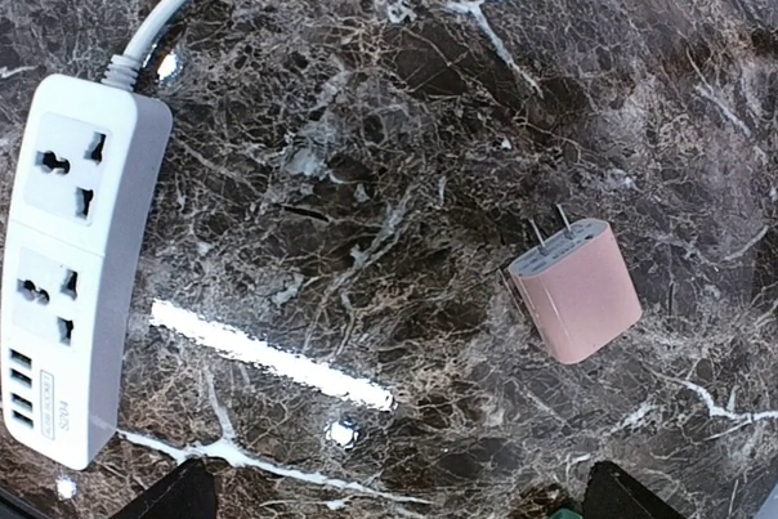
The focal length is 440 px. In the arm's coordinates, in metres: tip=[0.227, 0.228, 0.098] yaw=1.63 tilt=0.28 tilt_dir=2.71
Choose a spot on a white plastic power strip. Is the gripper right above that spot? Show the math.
White plastic power strip: pixel (79, 268)
Where the gripper would land: (373, 355)
Offset right in the image ≈ -0.106 m
Offset up in the image ≈ 0.046 m
Image right, in the arm's axes = (cos(yaw), sin(yaw)) = (cos(1.63), sin(1.63)) = (-0.059, 0.998)
Image up, in the arm's axes = (-sin(yaw), cos(yaw)) = (-0.998, -0.059)
Move = offset right * image right + offset up * image up = -0.106 * (-0.059, 0.998) + 0.046 * (-0.998, -0.059) = (-0.040, -0.109) m
Target = tip + move = (0.227, 0.228) + (-0.040, -0.109) = (0.187, 0.119) m
Length of the move = sqrt((-0.040)^2 + (-0.109)^2) = 0.116 m
Lined up (within 0.02 m)? 0.116 >= 0.02, so no
